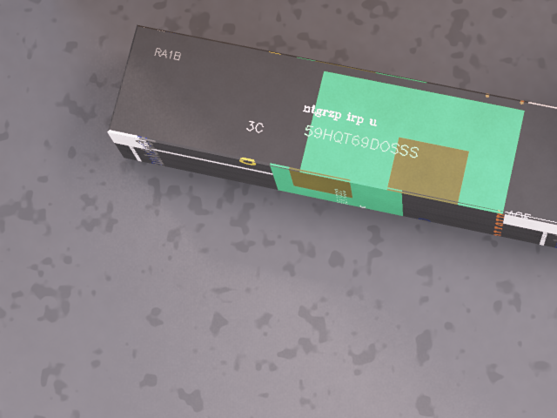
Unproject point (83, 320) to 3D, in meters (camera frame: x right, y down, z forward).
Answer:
(-0.075, 0.043, 0.616)

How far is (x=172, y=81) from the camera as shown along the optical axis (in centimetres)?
60.0

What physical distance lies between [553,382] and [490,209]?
0.235ft

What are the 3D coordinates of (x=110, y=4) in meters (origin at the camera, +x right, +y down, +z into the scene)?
(-0.068, -0.083, 0.648)

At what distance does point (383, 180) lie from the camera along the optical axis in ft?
1.912

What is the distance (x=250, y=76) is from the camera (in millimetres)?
597

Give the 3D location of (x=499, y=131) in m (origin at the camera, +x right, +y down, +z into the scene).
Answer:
(0.081, -0.028, 0.583)

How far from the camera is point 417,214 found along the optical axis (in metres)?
0.607

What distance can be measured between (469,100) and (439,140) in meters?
0.019

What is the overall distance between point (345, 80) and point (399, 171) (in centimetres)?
4.0

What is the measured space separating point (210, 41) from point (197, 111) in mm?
28

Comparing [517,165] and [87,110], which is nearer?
[517,165]

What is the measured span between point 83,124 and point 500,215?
0.172 meters

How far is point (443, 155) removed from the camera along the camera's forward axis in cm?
58.3

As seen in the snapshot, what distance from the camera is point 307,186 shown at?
0.606 meters

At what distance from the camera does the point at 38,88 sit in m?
0.642

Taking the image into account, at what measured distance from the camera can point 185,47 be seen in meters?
0.603

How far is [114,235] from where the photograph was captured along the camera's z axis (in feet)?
2.046

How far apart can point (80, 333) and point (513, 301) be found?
0.544 feet

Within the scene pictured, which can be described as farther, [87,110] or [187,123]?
[87,110]
